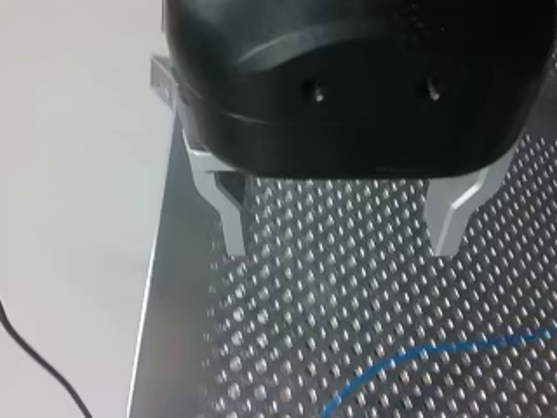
(1) Judge whether the surface at 117,350 lies more than 24 cm away from the camera.
Solution: yes
(2) How far from the camera would you say the surface at 519,303 is? Use cm.
Solution: 49.6 cm
(3) What's the range from the camera to the surface at 60,162? Use cm.
Solution: 48.9 cm
